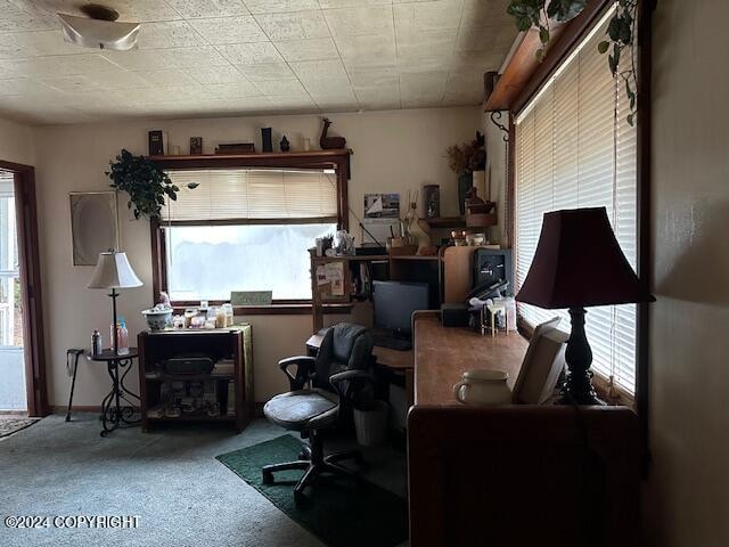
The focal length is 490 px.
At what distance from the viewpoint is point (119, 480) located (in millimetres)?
2928

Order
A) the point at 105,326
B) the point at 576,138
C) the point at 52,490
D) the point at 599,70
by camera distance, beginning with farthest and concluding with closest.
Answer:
the point at 105,326 > the point at 52,490 > the point at 576,138 > the point at 599,70

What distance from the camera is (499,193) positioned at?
313 centimetres

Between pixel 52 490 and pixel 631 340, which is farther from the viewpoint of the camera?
pixel 52 490

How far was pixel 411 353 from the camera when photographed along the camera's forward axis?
3.01 meters

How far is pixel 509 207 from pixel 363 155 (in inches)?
55.5

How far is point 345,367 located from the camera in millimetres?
3064

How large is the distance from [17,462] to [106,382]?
3.22ft

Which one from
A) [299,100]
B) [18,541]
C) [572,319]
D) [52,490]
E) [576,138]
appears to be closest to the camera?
[572,319]

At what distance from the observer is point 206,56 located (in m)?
2.63

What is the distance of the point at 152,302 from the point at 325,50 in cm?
259

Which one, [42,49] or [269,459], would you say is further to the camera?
[269,459]

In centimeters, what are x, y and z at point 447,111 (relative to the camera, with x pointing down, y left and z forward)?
(-125, -63, 376)

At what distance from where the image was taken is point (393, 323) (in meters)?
3.40

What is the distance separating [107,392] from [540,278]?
4.06 metres

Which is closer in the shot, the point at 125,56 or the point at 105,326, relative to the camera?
the point at 125,56

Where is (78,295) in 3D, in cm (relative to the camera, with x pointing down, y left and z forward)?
(19, 242, 413)

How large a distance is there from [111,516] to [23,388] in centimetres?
250

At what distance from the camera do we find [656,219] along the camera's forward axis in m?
1.16

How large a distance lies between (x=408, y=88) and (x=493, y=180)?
0.85 metres

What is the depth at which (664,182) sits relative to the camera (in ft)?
3.71

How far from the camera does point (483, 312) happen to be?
8.44ft

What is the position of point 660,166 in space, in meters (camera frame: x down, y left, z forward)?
(-0.25, -0.70, 1.15)
